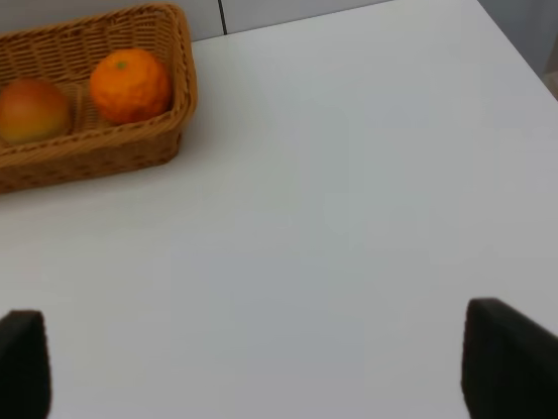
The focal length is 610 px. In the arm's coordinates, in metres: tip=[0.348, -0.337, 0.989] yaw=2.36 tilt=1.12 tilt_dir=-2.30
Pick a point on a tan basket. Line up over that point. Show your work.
Tan basket: pixel (64, 161)
Where the gripper would land: below the picture
Gap right in the picture ≈ -0.171 m
Gap up in the picture ≈ 0.291 m
Picture right, in the arm's axes = (cos(yaw), sin(yaw)) = (cos(2.36), sin(2.36)) = (-0.710, 0.704)
Picture up, in the arm's axes = (-sin(yaw), cos(yaw)) = (-0.704, -0.710)
Move = gap right × picture right + gap up × picture up = -0.171 × (-0.710, 0.704) + 0.291 × (-0.704, -0.710) = (-0.083, -0.327) m
Target = tip + move = (0.348, -0.337) + (-0.083, -0.327) = (0.265, -0.664) m
Length of the move = √((-0.083)² + (-0.327)²) = 0.337 m
Already lined up (within 0.02 m)? 0.337 ≥ 0.02, so no
